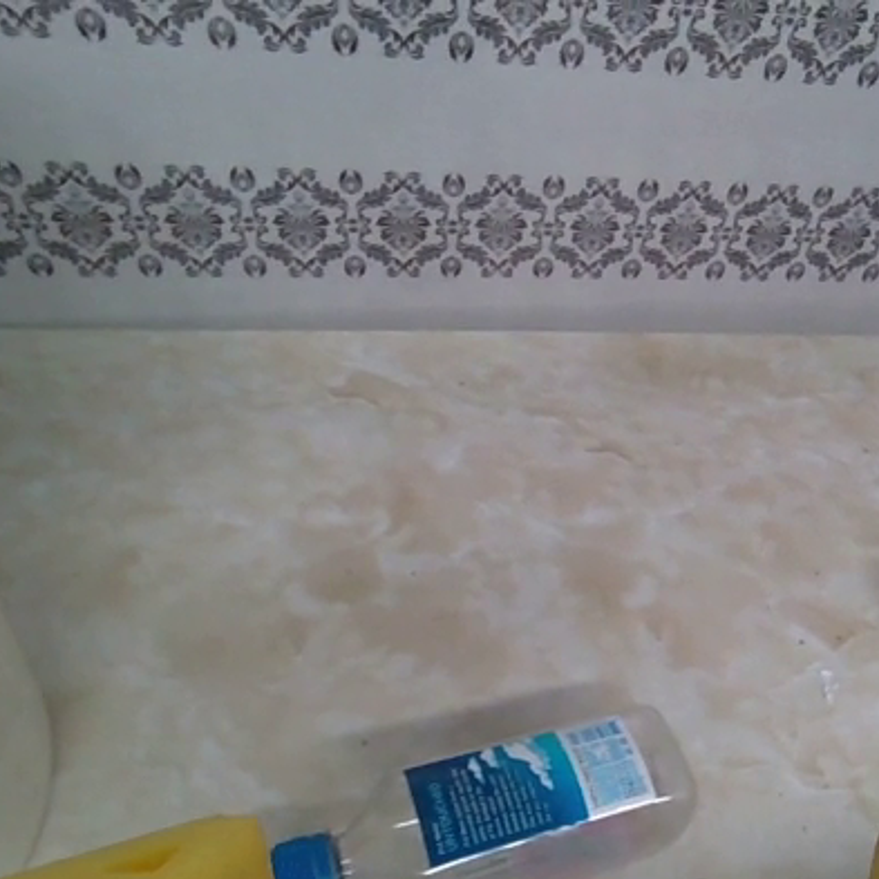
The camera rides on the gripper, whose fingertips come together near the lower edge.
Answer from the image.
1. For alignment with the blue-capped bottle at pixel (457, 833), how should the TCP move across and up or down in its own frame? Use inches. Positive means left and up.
+1.6, -6.4
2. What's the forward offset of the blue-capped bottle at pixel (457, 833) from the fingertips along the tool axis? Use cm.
17.0
